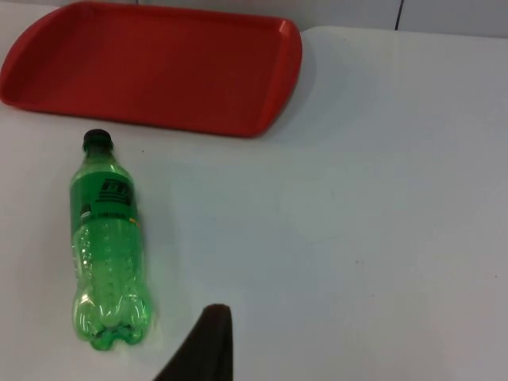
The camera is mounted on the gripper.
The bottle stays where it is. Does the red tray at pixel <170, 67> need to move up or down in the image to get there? Down
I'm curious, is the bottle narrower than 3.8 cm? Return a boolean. False
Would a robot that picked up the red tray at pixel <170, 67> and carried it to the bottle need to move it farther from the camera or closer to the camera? Closer
